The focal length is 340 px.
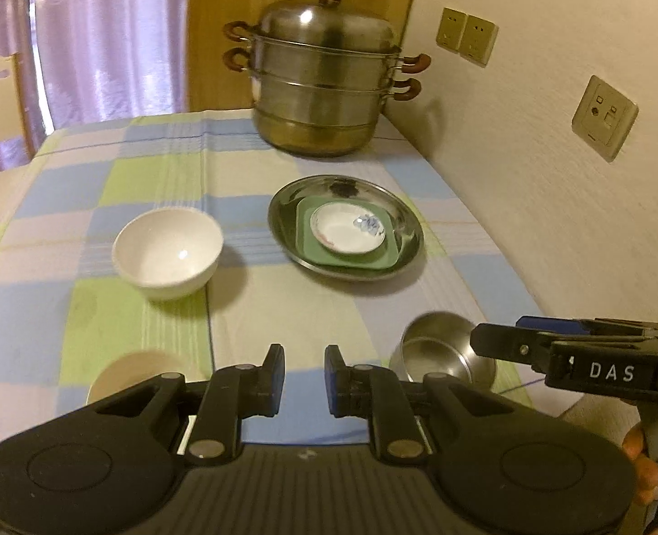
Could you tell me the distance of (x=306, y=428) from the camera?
0.295 meters

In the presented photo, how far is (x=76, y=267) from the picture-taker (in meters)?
0.357

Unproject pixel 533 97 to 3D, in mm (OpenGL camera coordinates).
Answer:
(325, 264, -412)

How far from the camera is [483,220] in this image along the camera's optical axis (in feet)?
1.891

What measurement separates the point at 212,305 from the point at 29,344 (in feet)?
0.783

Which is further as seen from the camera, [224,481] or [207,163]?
[207,163]

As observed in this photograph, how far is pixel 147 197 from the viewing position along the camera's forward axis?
1.549 ft

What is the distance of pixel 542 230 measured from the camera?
450 millimetres

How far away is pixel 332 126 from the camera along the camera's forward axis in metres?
0.563

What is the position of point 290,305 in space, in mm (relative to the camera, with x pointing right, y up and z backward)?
(-44, -44, -389)

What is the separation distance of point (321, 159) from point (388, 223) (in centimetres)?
21.2

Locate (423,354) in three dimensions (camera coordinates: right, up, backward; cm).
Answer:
(11.0, -9.9, -37.1)

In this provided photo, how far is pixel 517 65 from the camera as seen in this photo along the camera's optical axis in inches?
16.65

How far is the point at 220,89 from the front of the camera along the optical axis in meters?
0.682

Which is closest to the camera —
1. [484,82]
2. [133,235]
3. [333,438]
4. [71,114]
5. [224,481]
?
[224,481]

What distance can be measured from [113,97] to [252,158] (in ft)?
4.166

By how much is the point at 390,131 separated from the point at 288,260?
509 millimetres

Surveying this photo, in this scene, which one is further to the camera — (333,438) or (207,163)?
(207,163)

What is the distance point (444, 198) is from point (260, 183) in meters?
0.336

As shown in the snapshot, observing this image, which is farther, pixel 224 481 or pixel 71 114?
pixel 71 114

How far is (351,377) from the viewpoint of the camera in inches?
4.21

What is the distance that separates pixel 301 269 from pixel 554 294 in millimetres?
384

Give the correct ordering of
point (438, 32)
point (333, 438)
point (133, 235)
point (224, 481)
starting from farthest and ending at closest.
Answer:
point (438, 32) → point (133, 235) → point (333, 438) → point (224, 481)
